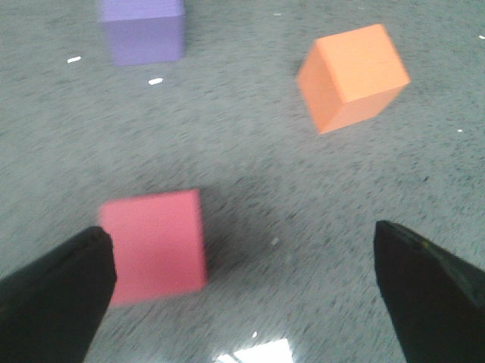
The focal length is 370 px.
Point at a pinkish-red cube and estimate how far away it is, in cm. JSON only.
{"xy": [155, 244], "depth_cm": 23.3}
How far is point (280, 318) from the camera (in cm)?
28.6
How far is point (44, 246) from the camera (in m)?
0.281
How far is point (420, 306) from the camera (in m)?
0.080
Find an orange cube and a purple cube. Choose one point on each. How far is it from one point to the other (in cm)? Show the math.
Orange cube: at (353, 75), depth ≈ 29.3 cm
Purple cube: at (144, 32), depth ≈ 30.3 cm
Difference in the image plane ≈ 17.1 cm
Depth difference = 30.3 - 29.3 = 1.0 cm
Distance = √(difference in the image plane² + depth difference²) = √(17.1² + 1.0²) = 17.1 cm
